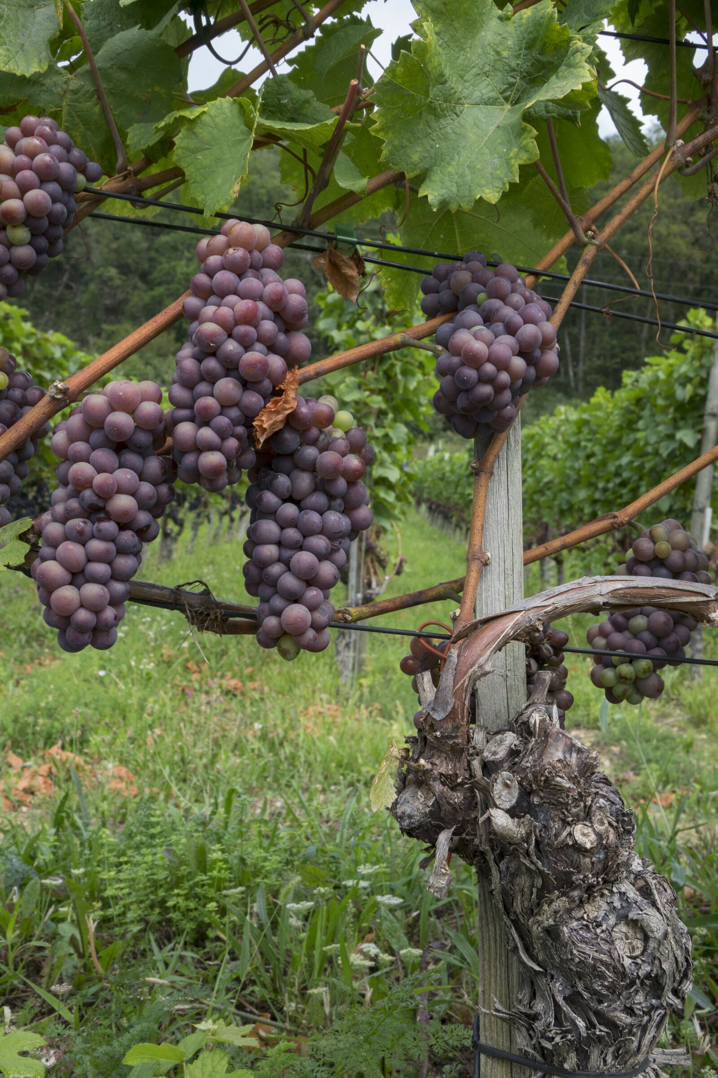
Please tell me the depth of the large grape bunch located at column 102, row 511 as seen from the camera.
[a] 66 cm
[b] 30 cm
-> a
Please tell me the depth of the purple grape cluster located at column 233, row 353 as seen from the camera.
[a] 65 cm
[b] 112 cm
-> a
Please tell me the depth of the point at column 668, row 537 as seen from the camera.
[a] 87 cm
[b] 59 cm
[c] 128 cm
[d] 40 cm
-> a
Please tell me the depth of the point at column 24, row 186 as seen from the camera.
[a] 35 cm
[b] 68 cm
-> b
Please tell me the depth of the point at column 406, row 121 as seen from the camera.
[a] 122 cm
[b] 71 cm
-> b
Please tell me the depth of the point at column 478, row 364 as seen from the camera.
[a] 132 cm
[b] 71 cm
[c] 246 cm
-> b
